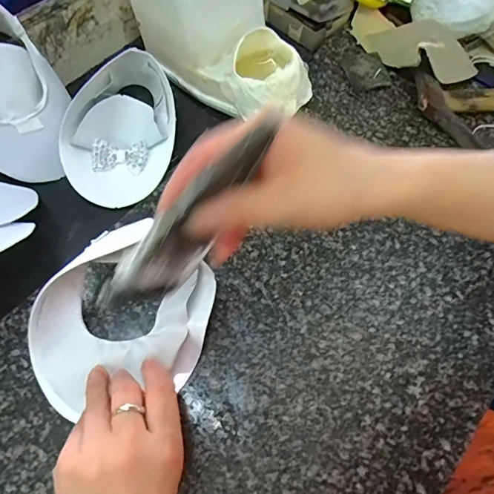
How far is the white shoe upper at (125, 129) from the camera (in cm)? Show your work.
Opposite edges: (122, 52), (121, 208)
True span ≈ 16.8 cm
Span in the image = √((122 − 121)² + (208 − 52)²) = 156 px
Focal length ≈ 420 px
Distance = focal length × true span / span in the image = 420 × 16.8 / 156 = 45.2 cm
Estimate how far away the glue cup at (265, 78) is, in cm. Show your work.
Opposite edges: (220, 84), (311, 84)
True span ≈ 10.0 cm
Span in the image = 311 − 220 = 91 px
Distance = focal length × true span / span in the image = 420 × 10.0 / 91 = 46.2 cm
